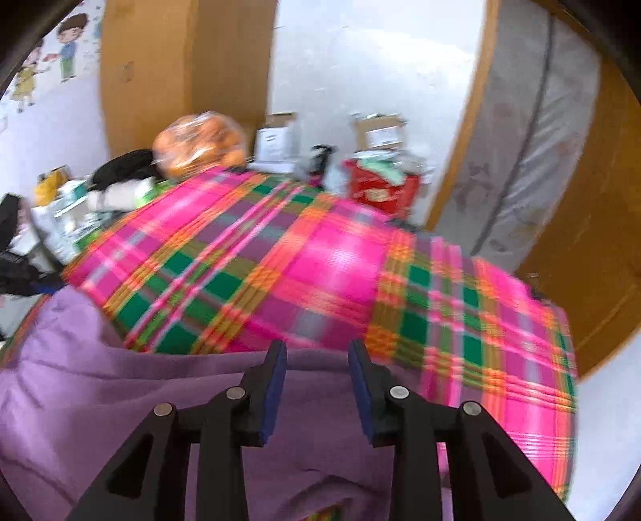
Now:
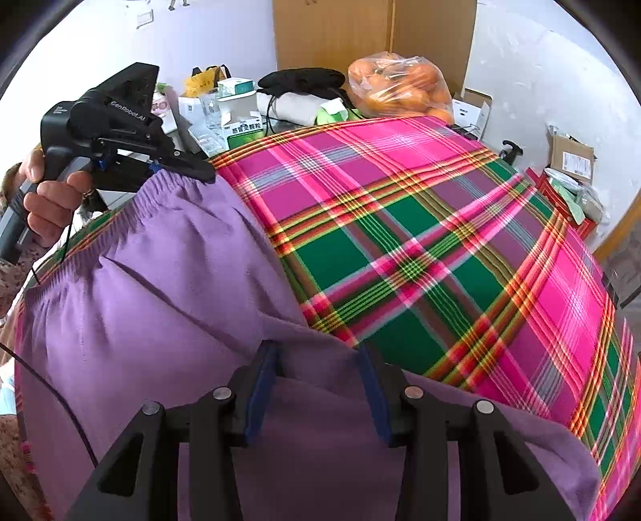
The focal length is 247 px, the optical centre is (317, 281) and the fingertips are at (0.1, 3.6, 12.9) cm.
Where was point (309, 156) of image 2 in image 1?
[117, 249]
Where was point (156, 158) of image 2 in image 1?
[31, 281]
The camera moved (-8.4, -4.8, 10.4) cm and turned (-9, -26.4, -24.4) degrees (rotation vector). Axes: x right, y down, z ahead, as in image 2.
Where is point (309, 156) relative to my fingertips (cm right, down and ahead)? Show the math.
Same point in image 1: (117, 249)
Lens distortion: too large to triangulate
Depth ≈ 22.9 cm
Right of the camera ≈ -0.8 cm
Down from the camera ≈ -12.8 cm
From the fingertips = (right, down, depth) − fingertips = (-0.8, -12.8, 22.9) − (0.1, 3.6, 12.9) = (-0.9, -16.4, 10.0) cm
Between the fingers? no
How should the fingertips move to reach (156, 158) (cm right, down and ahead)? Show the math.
Same point in image 1: (31, 281)
Lens distortion: too large to triangulate
Depth ≈ 15.3 cm
Right of the camera ≈ -13.3 cm
Down from the camera ≈ -10.2 cm
From the fingertips = (right, down, depth) − fingertips = (-13.3, -10.2, 15.3) − (0.1, 3.6, 12.9) = (-13.4, -13.8, 2.4) cm
Between the fingers? no
